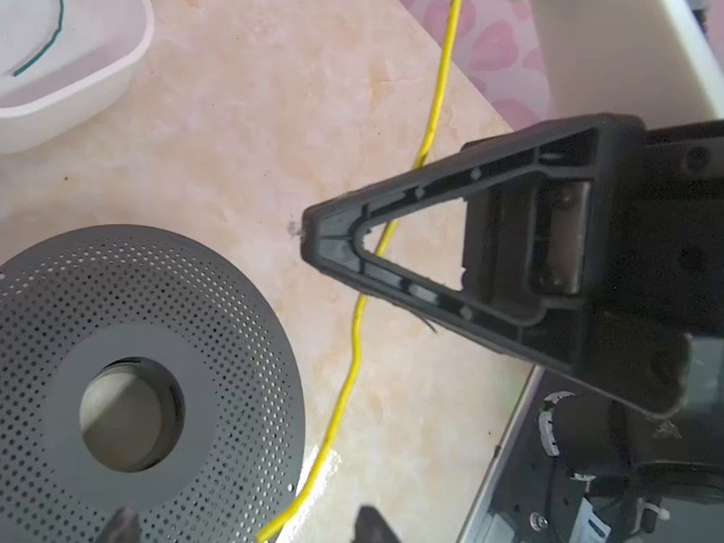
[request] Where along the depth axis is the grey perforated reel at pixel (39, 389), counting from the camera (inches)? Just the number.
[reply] 7.9
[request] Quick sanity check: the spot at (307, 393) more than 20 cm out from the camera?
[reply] Yes
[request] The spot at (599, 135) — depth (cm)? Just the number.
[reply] 13.9
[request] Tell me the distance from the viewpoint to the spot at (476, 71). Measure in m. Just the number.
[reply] 0.656
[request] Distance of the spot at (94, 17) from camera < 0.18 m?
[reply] No
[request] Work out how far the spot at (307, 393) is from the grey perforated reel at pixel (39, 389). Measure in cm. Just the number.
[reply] 19.7
